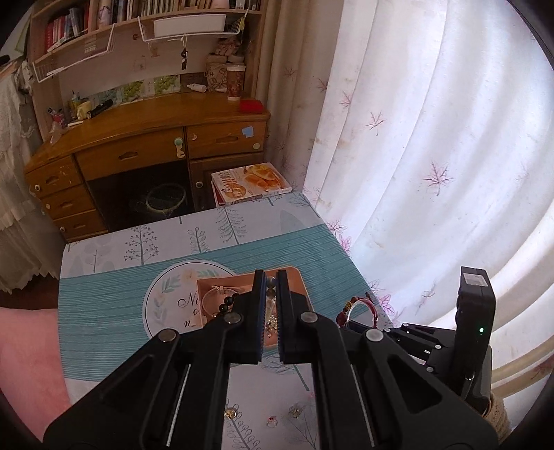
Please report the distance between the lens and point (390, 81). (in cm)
Close to 32.0 centimetres.
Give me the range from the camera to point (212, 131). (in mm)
Close to 751 millimetres.
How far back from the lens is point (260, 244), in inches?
It's roughly 17.5 inches from the lens.
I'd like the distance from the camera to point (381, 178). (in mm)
429 millimetres, roughly.
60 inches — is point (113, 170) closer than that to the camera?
Yes.
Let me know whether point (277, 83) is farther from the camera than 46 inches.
No.
